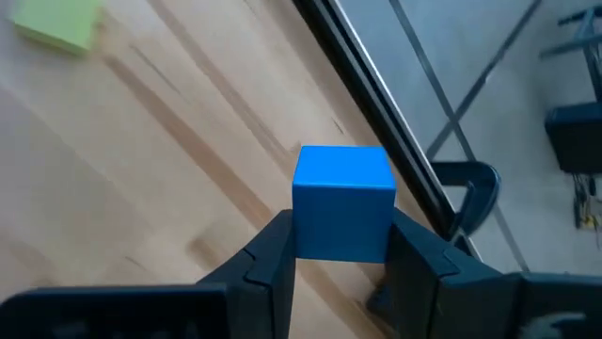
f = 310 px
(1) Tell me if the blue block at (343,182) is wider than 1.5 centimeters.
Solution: yep
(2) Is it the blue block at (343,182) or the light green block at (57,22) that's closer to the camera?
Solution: the blue block
